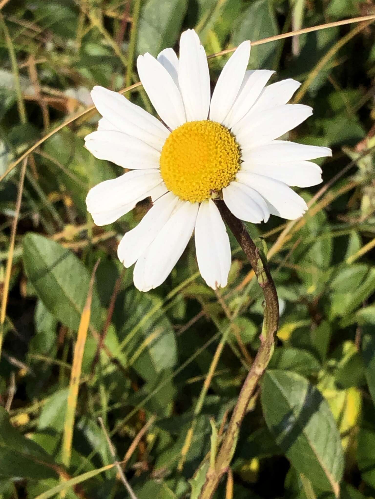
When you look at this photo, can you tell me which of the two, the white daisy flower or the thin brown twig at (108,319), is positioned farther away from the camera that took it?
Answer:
The thin brown twig
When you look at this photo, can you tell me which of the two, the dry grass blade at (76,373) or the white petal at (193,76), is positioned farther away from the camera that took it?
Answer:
The dry grass blade
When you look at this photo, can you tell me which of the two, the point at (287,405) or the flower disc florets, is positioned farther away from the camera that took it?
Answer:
The point at (287,405)
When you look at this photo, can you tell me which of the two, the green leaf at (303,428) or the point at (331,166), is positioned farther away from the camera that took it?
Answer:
The point at (331,166)
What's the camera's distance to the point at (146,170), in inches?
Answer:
5.1 in
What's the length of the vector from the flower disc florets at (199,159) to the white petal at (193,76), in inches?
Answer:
0.7 in
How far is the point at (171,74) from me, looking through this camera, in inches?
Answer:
5.4 in
